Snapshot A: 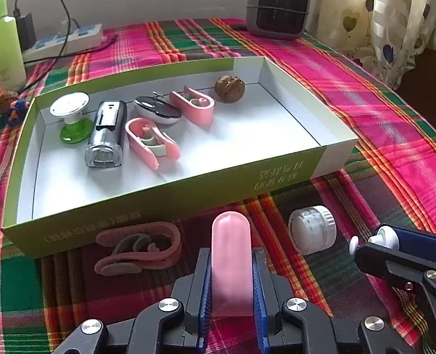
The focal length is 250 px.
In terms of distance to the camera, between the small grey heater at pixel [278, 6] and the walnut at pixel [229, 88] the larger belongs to the small grey heater.
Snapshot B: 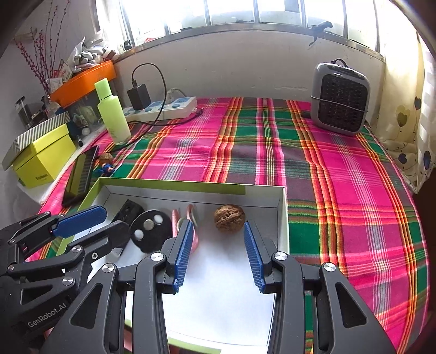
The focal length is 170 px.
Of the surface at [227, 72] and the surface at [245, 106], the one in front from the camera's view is the surface at [245, 106].
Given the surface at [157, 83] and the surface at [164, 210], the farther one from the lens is the surface at [157, 83].
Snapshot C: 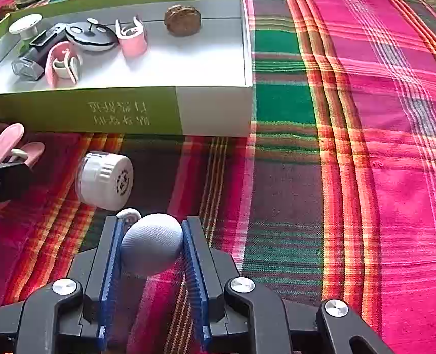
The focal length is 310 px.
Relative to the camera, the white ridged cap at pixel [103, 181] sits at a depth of 131 mm.
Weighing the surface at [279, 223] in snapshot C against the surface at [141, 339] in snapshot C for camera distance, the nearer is the surface at [141, 339] in snapshot C.
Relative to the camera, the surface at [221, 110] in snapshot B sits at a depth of 355 mm.
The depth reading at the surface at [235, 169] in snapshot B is 222 mm.
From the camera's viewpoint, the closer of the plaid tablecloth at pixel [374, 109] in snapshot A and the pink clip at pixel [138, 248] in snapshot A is the pink clip.
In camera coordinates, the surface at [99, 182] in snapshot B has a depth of 199 mm.
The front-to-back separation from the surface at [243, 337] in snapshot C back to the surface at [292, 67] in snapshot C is 138 mm.
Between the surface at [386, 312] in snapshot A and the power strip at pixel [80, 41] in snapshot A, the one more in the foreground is the surface at [386, 312] in snapshot A.
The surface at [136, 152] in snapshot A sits 181 mm from the camera.
